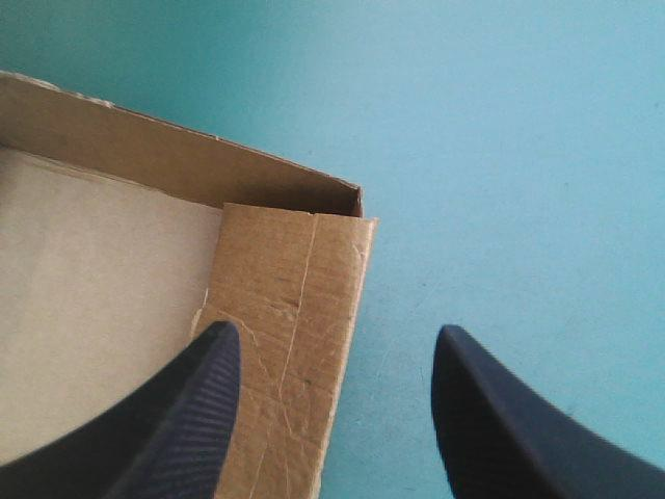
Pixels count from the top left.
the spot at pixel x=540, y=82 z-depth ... 34.0 centimetres.
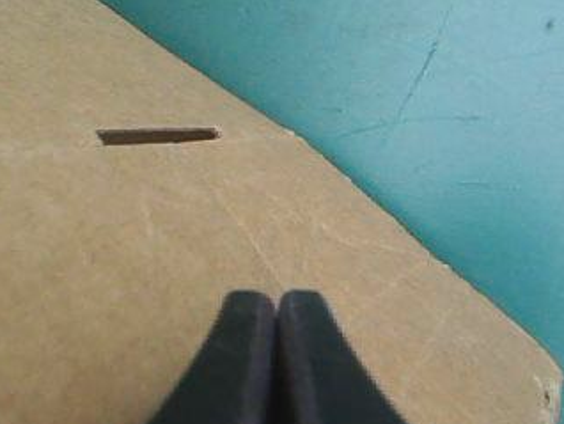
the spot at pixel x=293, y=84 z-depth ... 29.6 centimetres.
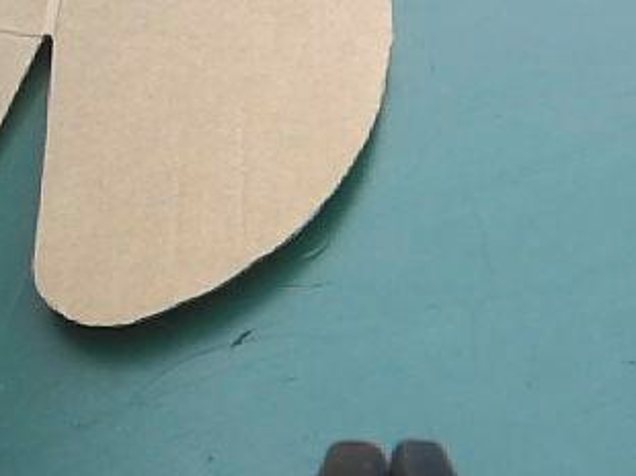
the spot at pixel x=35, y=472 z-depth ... 24.2 centimetres.
